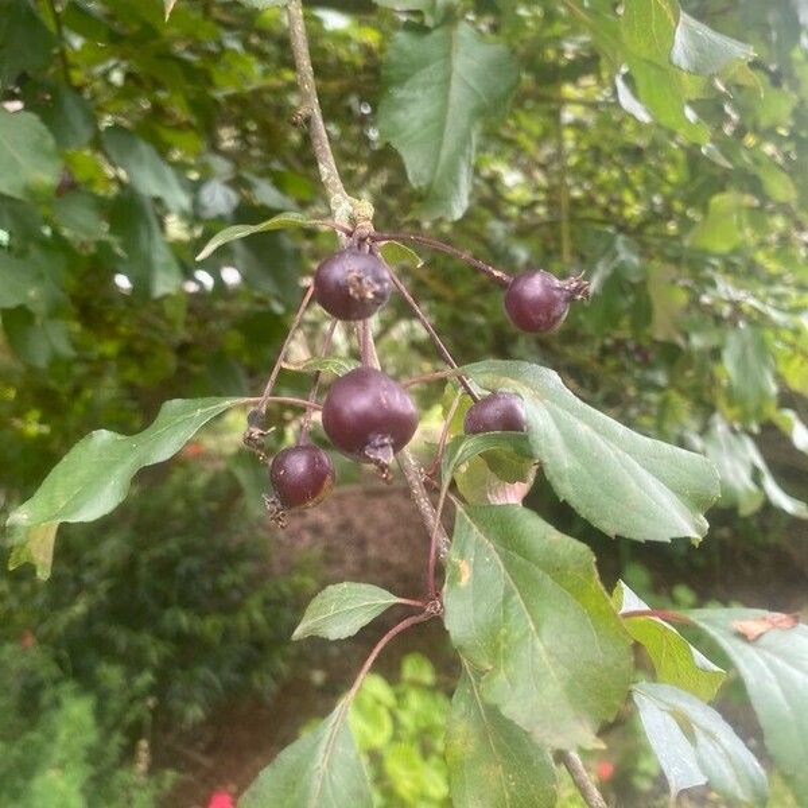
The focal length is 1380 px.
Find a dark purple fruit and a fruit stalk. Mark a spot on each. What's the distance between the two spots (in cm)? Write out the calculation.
Dark purple fruit: pixel (369, 416), depth: about 23.3 cm
Fruit stalk: pixel (430, 330), depth: about 25.5 cm
Difference in the image plane: about 1.9 cm
Depth difference = 25.5 - 23.3 = 2.2 cm
Distance = sqrt(difference in the image plane^2 + depth difference^2) = sqrt(1.9^2 + 2.2^2) = 2.9 cm
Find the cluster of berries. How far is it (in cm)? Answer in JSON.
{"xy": [377, 395], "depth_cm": 23.4}
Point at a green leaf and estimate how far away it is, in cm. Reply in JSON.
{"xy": [608, 461], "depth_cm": 24.2}
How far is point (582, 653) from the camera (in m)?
0.224
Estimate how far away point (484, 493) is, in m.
0.291
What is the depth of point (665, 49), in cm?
28.5
